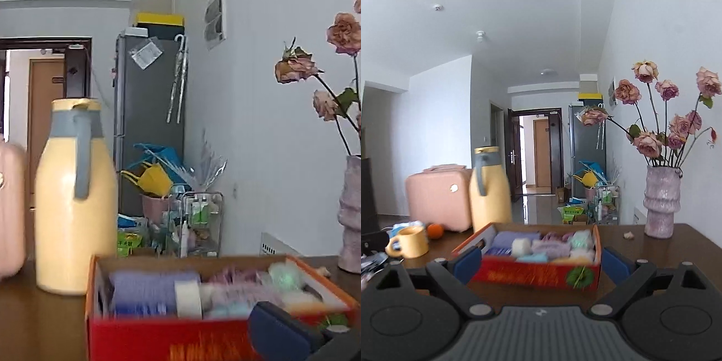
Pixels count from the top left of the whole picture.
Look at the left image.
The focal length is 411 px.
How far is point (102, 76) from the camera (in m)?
4.630
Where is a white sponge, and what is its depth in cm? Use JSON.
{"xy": [188, 298], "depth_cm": 50.7}
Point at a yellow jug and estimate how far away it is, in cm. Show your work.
Location: (74, 211)
Endpoints: (34, 196), (117, 196)
Size in the image = 117 − 34 = 83 px
Real size ≈ 13.2 cm
Distance = focal length × real size ÷ size in the image = 411 × 13.2 ÷ 83 = 65.4 cm
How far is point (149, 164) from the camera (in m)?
2.943
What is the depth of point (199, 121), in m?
2.776
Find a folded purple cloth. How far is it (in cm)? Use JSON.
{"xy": [155, 290], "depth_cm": 57.1}
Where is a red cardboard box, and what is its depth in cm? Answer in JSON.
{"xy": [180, 349], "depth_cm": 41.2}
